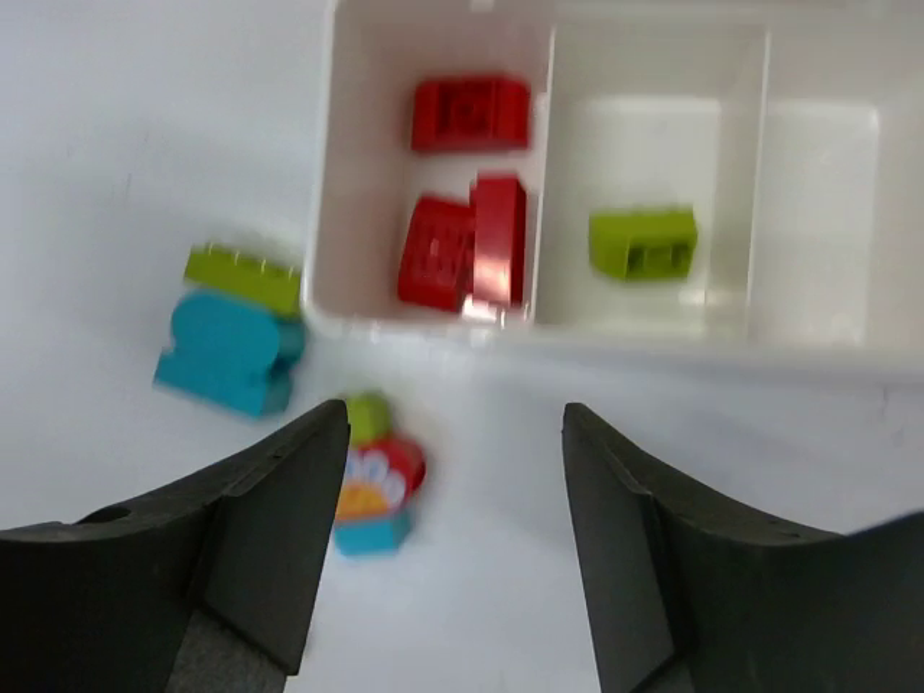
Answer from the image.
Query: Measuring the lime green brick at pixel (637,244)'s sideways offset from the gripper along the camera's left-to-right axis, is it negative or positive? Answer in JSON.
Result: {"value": "positive"}
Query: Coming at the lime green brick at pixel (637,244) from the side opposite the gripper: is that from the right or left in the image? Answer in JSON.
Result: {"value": "right"}
